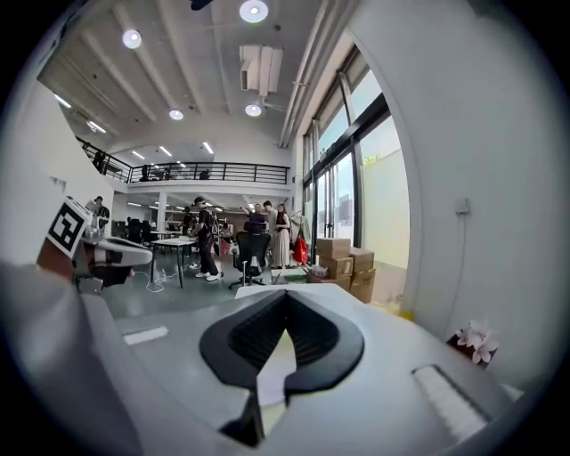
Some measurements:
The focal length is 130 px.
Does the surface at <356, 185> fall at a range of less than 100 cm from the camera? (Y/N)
N

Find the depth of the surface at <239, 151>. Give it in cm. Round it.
489

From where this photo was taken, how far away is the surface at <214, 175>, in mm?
4670

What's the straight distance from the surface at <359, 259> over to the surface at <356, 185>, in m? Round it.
1.09

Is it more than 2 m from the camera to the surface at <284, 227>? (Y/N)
Y

